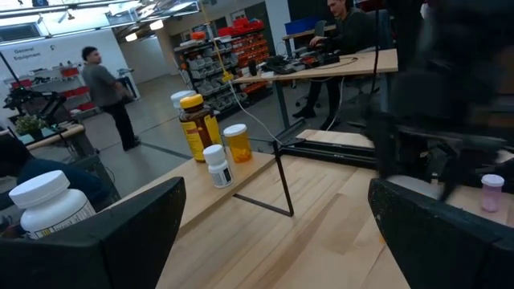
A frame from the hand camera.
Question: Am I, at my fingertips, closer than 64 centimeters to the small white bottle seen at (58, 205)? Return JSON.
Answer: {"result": true}

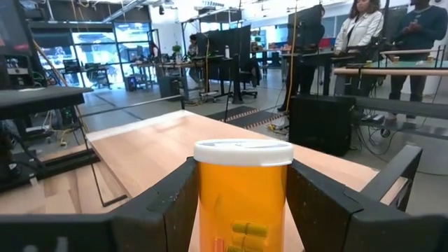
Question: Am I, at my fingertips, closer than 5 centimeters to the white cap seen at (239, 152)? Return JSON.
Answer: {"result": true}

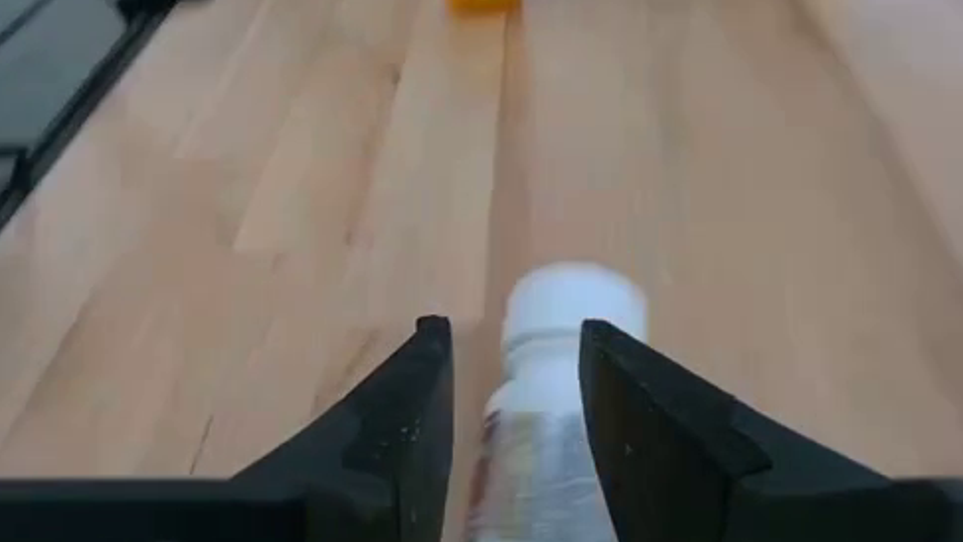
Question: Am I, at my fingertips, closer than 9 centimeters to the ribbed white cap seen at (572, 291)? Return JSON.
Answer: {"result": true}

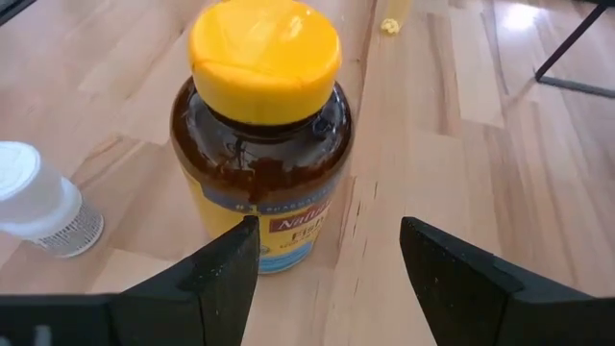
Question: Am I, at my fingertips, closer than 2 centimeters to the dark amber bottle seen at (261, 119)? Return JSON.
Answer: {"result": false}

